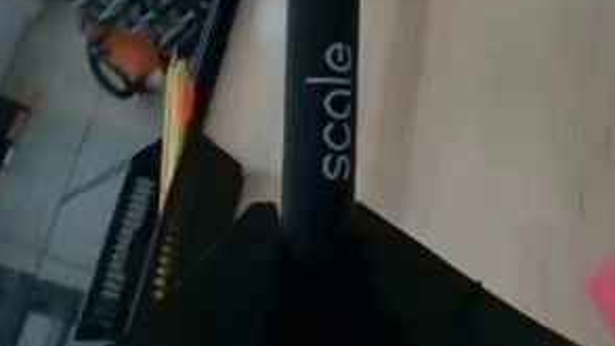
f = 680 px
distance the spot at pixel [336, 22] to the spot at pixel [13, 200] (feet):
14.5
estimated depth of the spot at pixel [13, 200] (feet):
13.5
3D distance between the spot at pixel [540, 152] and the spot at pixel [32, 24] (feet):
14.4
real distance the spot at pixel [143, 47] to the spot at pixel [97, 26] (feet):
1.0
